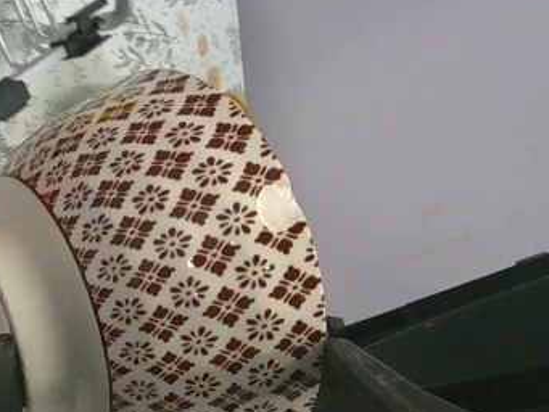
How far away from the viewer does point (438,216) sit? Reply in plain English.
I'd estimate 736 mm.
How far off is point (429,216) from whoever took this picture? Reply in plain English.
About 739 mm from the camera.
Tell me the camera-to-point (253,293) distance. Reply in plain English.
Looks like 135 mm.
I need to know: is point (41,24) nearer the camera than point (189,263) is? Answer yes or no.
no
